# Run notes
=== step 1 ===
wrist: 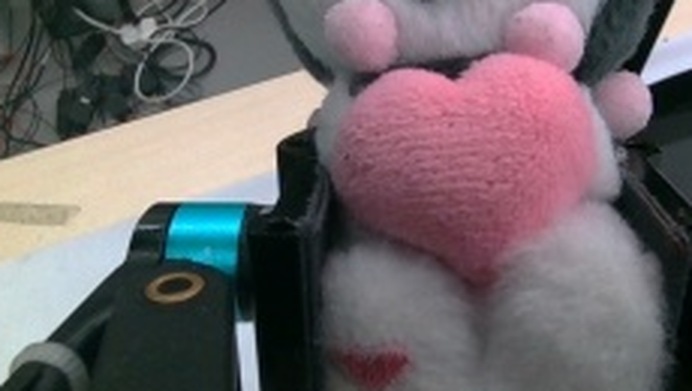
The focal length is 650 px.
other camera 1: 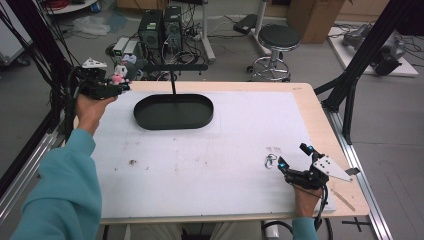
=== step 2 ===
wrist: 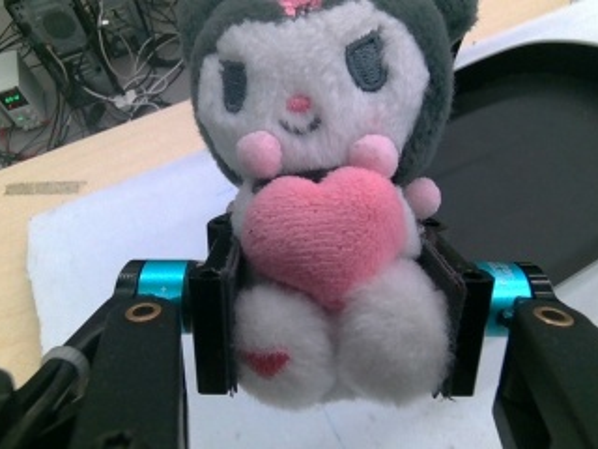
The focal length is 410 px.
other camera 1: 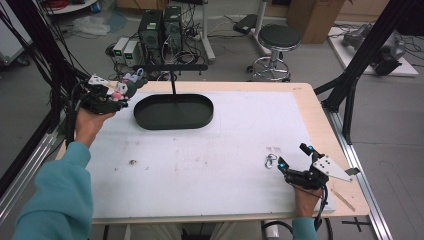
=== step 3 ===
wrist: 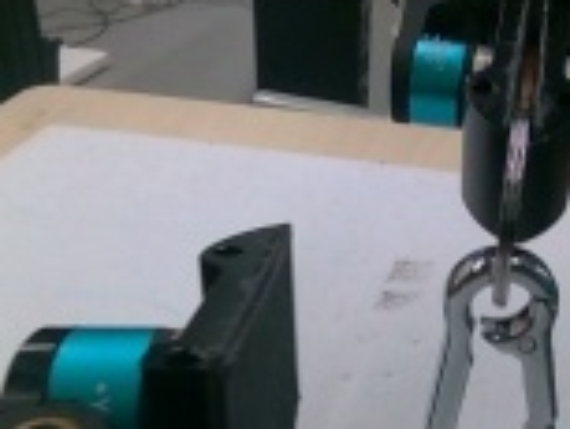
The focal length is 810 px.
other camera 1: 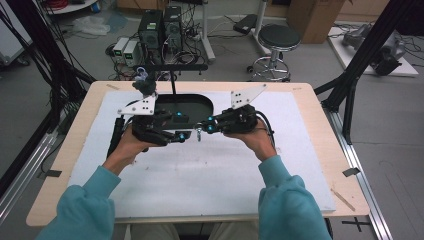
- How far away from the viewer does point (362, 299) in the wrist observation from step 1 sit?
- 6.7 cm from the camera.
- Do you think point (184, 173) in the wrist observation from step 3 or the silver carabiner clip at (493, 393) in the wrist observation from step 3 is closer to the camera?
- Should be the silver carabiner clip at (493, 393) in the wrist observation from step 3.
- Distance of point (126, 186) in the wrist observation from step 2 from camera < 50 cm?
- Yes.
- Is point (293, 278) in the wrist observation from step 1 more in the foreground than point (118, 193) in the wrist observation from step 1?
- Yes.
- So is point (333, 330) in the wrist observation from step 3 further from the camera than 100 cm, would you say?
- No.
